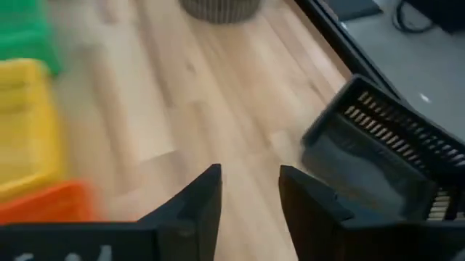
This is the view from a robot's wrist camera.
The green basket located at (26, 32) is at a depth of 9.3 in.
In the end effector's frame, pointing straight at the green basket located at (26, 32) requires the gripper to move up.
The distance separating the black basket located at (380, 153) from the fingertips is 9.0 in.
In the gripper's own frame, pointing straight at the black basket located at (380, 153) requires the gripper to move down.
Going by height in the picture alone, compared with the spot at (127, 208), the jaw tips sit higher.
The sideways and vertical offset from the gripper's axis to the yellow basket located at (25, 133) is 8.7 in to the left and 1.1 in down.
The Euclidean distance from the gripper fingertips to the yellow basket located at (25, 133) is 10.0 in.
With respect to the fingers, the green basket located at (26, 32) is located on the left.
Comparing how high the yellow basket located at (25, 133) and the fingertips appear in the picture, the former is higher.
